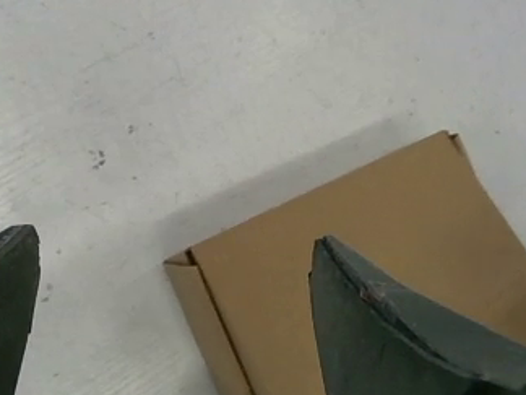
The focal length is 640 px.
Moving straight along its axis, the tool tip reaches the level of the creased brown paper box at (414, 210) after 13 centimeters.
